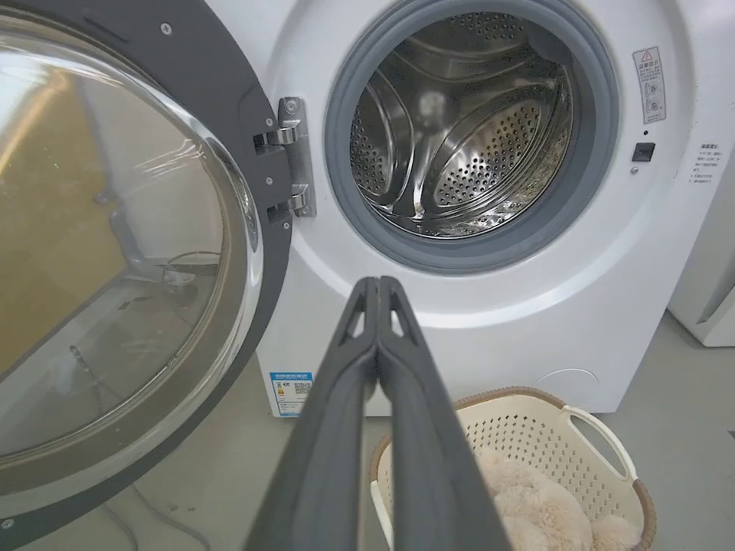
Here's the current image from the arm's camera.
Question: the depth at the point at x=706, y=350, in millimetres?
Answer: The camera is 780 millimetres from the point at x=706, y=350.

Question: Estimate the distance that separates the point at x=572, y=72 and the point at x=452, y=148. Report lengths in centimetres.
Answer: That's roughly 39 centimetres.

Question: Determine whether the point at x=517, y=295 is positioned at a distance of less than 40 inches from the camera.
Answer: Yes

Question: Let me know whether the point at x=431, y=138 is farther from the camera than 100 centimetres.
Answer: No

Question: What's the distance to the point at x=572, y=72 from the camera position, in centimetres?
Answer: 39 centimetres or so.

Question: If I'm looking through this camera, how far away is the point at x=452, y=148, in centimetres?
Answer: The camera is 78 centimetres from the point at x=452, y=148.

